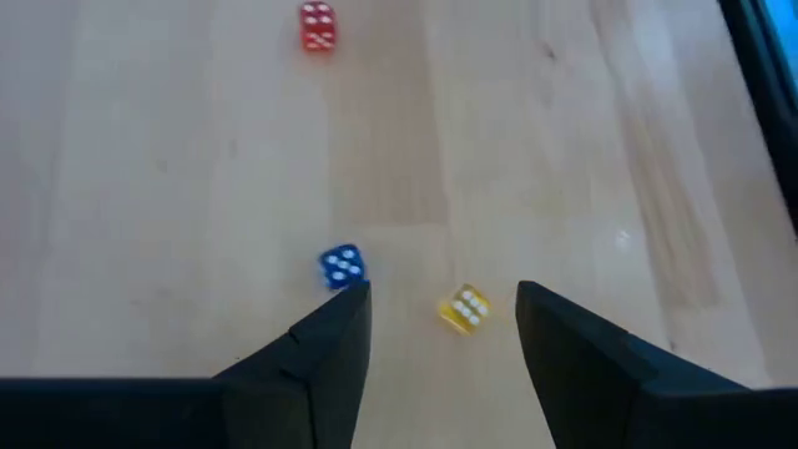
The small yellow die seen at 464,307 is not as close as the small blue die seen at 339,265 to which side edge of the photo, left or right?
left

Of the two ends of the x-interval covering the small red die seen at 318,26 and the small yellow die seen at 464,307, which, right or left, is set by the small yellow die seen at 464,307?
right

